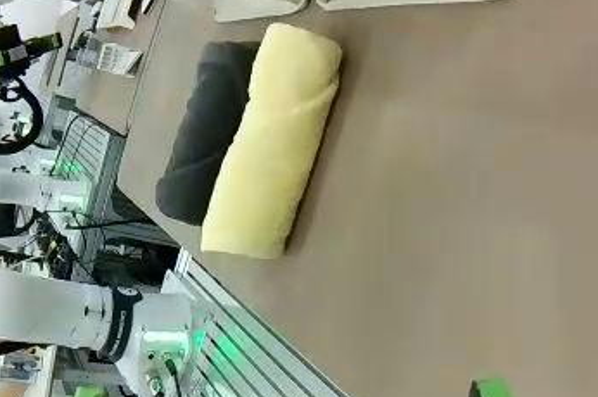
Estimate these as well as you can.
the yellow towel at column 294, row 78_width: 7.2 centimeters
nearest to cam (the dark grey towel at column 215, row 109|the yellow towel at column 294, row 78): the yellow towel
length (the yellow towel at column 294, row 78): 20.8 centimeters
